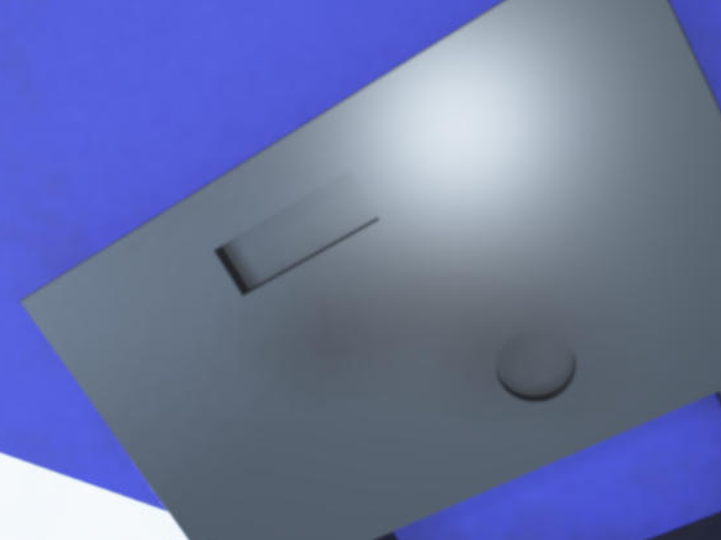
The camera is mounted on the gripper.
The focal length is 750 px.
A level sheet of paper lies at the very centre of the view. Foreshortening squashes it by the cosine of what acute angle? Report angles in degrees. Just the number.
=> 17
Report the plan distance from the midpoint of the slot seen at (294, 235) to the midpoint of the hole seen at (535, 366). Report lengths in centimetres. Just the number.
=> 6.4
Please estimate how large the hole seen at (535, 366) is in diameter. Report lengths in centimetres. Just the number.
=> 1.8
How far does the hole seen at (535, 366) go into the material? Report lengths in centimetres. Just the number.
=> 0.4
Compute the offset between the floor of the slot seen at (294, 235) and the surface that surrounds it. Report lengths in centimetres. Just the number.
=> 0.6
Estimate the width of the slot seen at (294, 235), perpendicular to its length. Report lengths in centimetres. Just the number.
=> 1.3
